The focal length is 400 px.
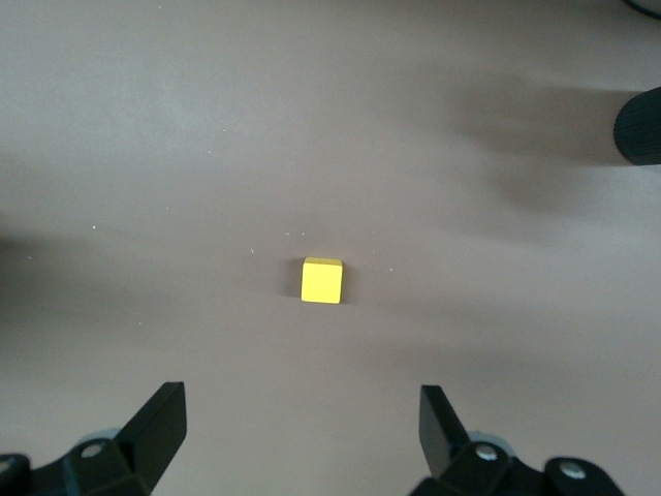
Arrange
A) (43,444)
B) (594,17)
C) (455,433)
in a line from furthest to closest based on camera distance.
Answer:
(43,444) > (594,17) > (455,433)

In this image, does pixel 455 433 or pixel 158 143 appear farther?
pixel 158 143

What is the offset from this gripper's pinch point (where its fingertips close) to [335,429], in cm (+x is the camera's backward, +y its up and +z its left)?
(-42.9, -20.8, -1.4)

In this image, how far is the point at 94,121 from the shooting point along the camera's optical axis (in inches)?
20.77

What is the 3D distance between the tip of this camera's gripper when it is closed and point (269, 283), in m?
0.404

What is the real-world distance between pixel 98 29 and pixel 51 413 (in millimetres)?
548

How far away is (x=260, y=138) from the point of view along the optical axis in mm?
530

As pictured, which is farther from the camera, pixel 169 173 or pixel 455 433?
pixel 169 173

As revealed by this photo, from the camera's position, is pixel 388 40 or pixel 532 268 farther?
pixel 532 268

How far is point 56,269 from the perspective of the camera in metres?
0.558

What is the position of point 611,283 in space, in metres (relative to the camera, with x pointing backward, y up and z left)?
(-0.558, -0.048, -0.393)

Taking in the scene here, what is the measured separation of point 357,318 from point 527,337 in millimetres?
245

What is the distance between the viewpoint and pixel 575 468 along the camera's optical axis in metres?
0.095

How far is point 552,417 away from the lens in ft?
1.930

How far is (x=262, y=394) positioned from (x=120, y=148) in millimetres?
396

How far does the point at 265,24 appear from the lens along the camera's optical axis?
50.8 centimetres

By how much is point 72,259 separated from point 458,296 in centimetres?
54.3

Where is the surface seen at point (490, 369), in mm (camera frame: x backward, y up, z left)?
(-577, -174, -228)

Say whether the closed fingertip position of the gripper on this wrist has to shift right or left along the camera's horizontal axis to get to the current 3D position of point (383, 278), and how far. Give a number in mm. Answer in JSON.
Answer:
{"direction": "right", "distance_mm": 81}

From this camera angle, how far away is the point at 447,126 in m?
0.527

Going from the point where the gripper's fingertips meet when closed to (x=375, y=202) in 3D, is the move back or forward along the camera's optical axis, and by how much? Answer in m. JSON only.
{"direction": "forward", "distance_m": 0.378}

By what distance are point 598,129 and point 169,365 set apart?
67.7 cm

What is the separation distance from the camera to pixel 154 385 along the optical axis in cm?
58.3

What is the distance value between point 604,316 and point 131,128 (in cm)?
70.6

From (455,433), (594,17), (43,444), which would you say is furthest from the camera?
(43,444)

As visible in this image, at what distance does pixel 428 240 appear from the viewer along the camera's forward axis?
0.550 m

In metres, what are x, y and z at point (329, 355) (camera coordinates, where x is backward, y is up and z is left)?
(-0.575, -0.153, 0.005)
